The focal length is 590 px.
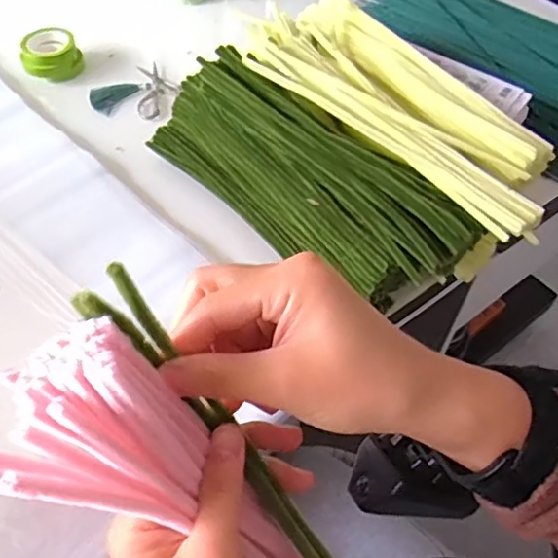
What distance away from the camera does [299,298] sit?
227 millimetres

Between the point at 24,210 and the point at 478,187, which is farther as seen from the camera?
the point at 24,210

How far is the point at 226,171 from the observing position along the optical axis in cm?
57.5

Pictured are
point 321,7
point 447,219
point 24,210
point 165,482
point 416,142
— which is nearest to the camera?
point 165,482

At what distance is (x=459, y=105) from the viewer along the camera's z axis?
0.560 m

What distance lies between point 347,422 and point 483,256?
1.154 ft

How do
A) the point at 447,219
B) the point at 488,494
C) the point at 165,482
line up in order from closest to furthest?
the point at 165,482 < the point at 488,494 < the point at 447,219

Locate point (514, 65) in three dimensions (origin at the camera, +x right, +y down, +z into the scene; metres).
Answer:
(0.281, -0.254, 0.711)

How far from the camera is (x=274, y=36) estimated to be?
606 mm

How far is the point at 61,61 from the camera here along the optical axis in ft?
2.252

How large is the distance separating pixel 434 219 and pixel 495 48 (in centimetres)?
38.1

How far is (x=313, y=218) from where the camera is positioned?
0.518 metres

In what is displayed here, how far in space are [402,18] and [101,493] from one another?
2.481 feet

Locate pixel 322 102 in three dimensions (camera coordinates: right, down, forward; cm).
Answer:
(4.0, -16.1, 54.3)

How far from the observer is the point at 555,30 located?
0.792 metres

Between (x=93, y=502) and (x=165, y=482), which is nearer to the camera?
(x=93, y=502)

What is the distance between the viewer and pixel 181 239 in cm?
54.7

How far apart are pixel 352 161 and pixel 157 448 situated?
345mm

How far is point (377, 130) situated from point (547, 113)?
0.257m

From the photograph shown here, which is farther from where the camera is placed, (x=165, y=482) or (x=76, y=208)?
(x=76, y=208)

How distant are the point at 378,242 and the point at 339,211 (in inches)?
1.84

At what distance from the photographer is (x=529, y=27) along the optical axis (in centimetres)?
78.5

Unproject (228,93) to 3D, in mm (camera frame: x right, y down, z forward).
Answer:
(-48, -175, 562)
